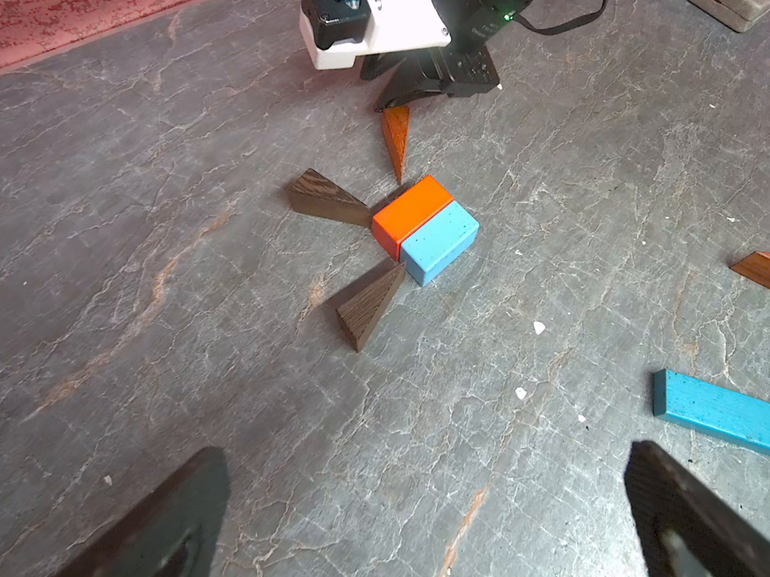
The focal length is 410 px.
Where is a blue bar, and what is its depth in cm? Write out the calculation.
Location: (692, 403)
Endpoints: (719, 438), (735, 392)
Size in the image = √((735 − 719)² + (438 − 392)²) = 49 px
Physical size ≈ 3.2 cm
Distance = focal length × physical size ÷ size in the image = 410 × 3.2 ÷ 49 = 26.8 cm
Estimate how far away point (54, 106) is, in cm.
36.4
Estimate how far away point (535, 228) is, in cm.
34.9
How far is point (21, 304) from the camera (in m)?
0.283
